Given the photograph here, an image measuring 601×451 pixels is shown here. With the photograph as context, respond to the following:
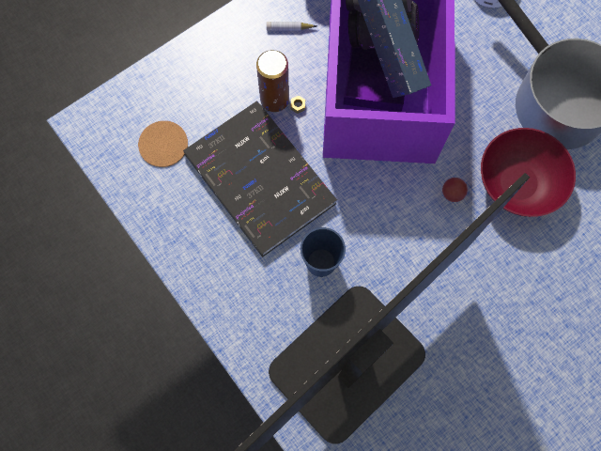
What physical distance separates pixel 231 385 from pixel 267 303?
766 millimetres

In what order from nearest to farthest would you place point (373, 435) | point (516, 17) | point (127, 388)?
point (373, 435)
point (516, 17)
point (127, 388)

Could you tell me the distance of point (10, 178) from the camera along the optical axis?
6.778 feet

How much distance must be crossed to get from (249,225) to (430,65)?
0.44 m

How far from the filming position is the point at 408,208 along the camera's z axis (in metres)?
1.25

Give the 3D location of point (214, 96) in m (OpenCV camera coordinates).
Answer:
(-0.157, -0.236, 1.313)

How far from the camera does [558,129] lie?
3.994 feet

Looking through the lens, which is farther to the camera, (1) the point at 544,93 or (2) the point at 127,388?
(2) the point at 127,388

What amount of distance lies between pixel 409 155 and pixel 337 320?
31.2 centimetres

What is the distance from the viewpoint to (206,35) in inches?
53.12

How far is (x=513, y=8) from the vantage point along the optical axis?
124.1 cm

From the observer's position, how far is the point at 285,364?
116.6 cm

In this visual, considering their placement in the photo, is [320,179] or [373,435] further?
[320,179]

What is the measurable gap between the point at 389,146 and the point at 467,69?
25.1cm

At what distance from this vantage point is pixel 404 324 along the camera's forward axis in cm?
119.5

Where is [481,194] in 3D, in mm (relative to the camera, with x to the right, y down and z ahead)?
(317, -55, 1261)

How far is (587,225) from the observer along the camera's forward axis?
1245 mm
